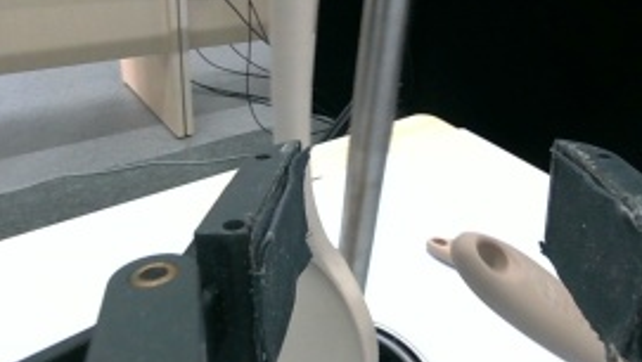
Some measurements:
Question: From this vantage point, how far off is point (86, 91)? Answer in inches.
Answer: 86.2 inches.

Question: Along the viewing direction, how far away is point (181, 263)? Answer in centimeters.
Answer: 7.2 centimeters.

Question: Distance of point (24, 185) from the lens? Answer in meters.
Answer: 1.632 meters.

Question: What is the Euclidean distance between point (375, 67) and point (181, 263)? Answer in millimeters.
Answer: 141 millimeters.

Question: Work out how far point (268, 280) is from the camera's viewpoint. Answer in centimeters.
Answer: 7.9 centimeters.

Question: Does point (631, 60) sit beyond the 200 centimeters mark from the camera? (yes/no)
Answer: No.

